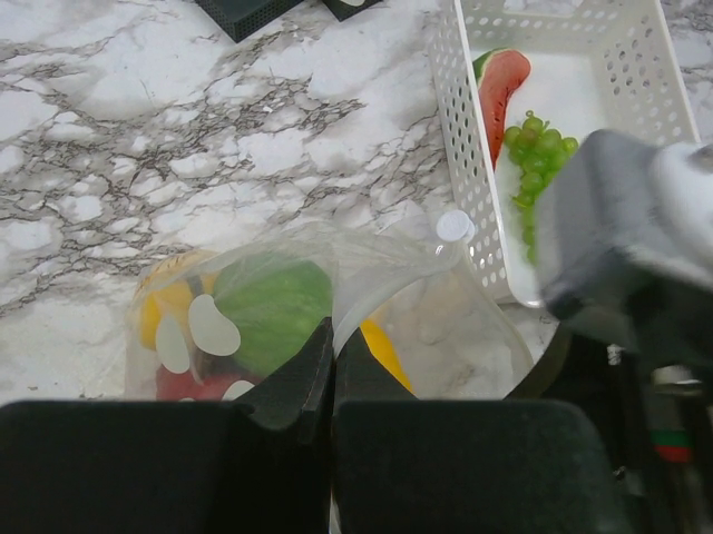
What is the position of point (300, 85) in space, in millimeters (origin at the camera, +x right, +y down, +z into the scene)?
(-56, -175, 406)

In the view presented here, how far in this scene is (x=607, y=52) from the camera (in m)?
0.461

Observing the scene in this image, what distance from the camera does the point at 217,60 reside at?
1.296 ft

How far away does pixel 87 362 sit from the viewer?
12.63 inches

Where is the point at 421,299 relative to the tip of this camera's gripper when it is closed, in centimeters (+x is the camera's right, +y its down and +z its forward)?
(6.0, 0.5, 23.4)

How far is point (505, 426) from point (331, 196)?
0.366 m

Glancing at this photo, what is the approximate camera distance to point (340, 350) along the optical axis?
111 millimetres

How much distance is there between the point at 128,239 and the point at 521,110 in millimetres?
391

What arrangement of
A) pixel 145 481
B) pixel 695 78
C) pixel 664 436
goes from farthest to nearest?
pixel 695 78 > pixel 664 436 > pixel 145 481

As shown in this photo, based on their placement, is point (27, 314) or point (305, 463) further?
point (27, 314)

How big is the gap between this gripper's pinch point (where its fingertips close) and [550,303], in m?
0.079

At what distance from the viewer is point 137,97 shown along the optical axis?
373 mm

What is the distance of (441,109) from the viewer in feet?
1.377

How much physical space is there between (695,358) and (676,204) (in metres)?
0.028

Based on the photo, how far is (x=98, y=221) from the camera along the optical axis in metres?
0.344

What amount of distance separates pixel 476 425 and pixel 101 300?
36.4cm

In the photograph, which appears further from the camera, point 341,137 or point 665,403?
point 341,137

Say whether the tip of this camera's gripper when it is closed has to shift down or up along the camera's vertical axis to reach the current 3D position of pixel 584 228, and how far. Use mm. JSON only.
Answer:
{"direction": "up", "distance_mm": 27}

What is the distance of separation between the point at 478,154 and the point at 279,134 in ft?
0.576

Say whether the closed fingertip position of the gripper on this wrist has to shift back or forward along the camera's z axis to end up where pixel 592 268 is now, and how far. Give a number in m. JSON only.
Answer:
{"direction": "back", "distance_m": 0.073}

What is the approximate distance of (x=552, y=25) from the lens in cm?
43.2

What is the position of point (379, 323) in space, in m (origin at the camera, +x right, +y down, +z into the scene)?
(0.016, 0.043, 0.370)

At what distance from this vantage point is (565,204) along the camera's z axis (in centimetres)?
9.3

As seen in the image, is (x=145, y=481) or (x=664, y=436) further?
(x=664, y=436)

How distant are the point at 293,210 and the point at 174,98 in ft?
0.474

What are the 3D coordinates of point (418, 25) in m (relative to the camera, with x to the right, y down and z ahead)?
(0.060, -0.257, 0.449)

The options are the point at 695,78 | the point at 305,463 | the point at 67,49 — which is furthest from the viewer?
the point at 695,78
